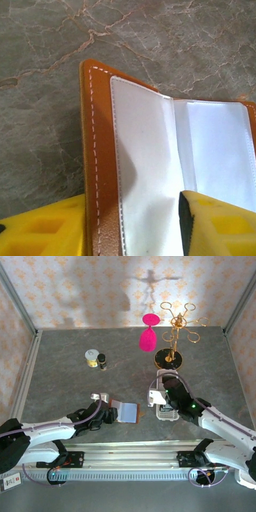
To center the gripper's aim on the holder at pixel [98, 155], which vertical direction in the camera picture? Answer in a sentence. Answer: In the wrist camera image, pointing straight at the holder at pixel [98, 155] requires the gripper to move up.
how much to nudge the hand left or right for the holder at pixel [98, 155]
Answer in a sentence. Answer: The left/right displacement of the holder at pixel [98, 155] relative to the tool tip is 1.5cm left.
